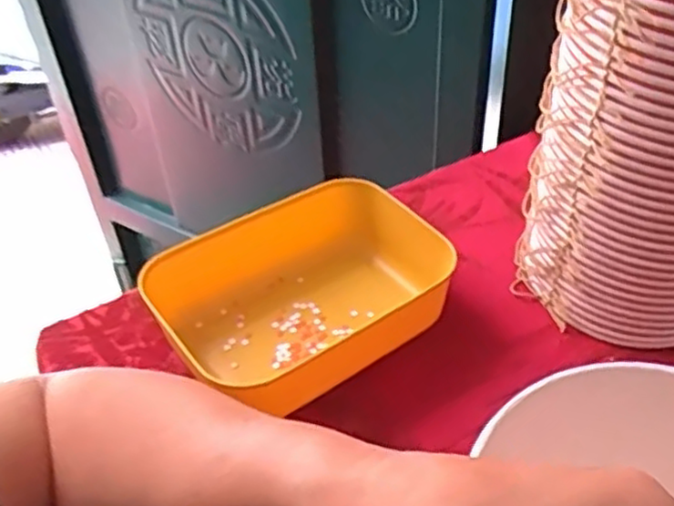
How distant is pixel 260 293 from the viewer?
551 mm

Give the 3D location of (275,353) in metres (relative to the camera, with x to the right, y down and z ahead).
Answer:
(-0.041, 0.070, 0.499)

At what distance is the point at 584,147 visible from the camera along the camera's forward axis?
41.8 centimetres

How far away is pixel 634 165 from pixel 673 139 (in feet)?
0.089

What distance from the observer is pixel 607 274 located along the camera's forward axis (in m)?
0.462

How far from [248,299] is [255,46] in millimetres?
473

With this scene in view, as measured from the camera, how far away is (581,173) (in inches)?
16.93

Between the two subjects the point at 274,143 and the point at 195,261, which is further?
the point at 274,143

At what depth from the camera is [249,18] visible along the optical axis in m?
0.884

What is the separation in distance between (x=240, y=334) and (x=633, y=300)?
0.282m

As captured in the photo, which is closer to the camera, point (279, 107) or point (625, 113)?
point (625, 113)

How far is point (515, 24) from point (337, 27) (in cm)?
21.8

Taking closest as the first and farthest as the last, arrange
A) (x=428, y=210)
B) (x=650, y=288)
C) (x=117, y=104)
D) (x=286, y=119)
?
(x=650, y=288)
(x=428, y=210)
(x=286, y=119)
(x=117, y=104)

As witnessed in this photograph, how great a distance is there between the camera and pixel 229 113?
3.199 feet

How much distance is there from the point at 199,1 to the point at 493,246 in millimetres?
546

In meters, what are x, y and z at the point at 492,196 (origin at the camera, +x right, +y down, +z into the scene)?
(0.145, -0.053, 0.634)

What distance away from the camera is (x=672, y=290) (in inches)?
18.25

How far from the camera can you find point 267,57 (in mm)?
904

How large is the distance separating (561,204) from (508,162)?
0.225 meters

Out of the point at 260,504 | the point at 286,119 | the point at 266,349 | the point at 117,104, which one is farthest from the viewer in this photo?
the point at 117,104

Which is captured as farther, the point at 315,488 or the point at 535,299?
the point at 535,299

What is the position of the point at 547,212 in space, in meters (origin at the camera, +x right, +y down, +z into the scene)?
(0.151, -0.029, 0.481)

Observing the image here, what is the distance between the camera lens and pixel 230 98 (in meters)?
0.959
